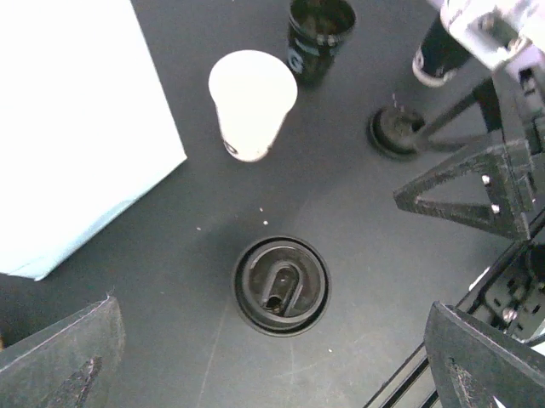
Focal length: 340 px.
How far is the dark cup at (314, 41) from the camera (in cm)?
44.3
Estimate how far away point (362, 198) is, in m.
0.442
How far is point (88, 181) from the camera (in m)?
0.300
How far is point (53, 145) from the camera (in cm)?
24.0
